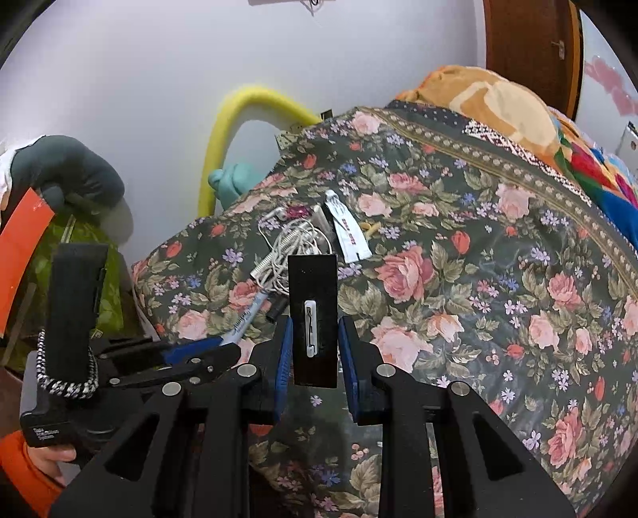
Quick one: depth of the black flat card seen at (313,319) in inches? Return JSON.
Answer:
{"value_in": 4.6}
quick q: the surface at (299,57) under 50 inches from the cam? Return JSON.
Answer:
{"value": true}
What's the camera depth reading for the surface at (387,276) in inches? Return JSON.
Answer:
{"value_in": 8.4}
What depth would a depth sensor at the camera report for the surface at (146,100) in inches? Return JSON.
Answer:
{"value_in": 20.7}
How far does the surface at (331,341) lie from the point of view of this shot in inches? Return JSON.
Answer:
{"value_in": 4.6}
What is the depth value of the surface at (394,163) in inches? Return JSON.
Answer:
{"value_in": 13.6}
How far is the surface at (394,163) away from the black flat card seen at (313,319) in inches? Return JSON.
Answer:
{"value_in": 12.5}
Please identify which of the surface at (413,78) and the surface at (388,400) is nearest the camera. Return JSON.
Answer:
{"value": "surface at (388,400)"}
